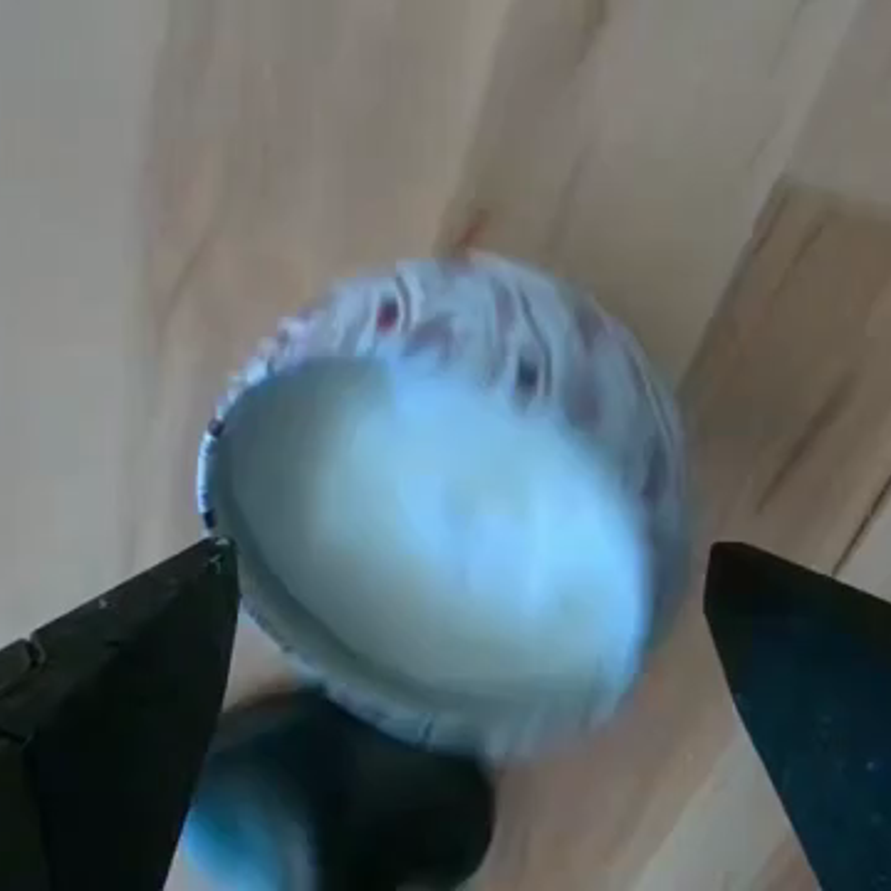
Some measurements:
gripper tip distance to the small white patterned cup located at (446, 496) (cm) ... 1.5
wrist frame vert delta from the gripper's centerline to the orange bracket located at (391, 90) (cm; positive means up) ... orange bracket not found
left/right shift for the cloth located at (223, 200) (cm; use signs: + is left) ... not in view
